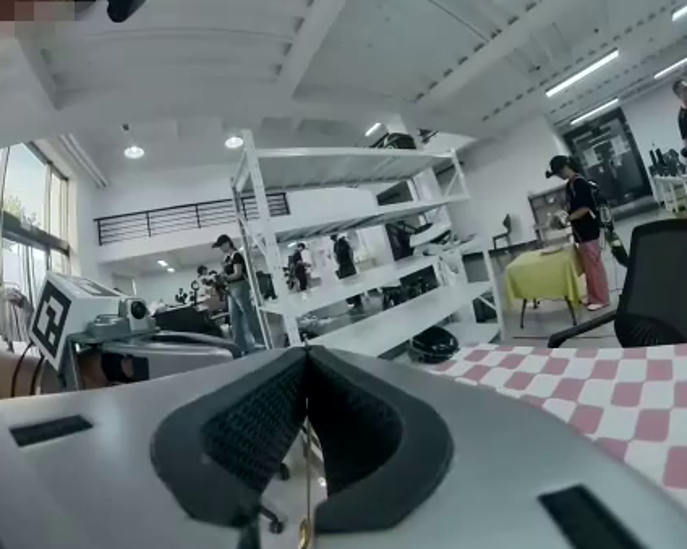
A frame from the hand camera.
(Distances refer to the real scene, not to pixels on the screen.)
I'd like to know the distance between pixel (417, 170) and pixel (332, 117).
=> about 1.06 m
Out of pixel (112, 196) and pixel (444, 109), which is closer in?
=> pixel (444, 109)
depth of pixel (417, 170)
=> about 2.38 m
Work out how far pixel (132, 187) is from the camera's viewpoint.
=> about 5.33 m
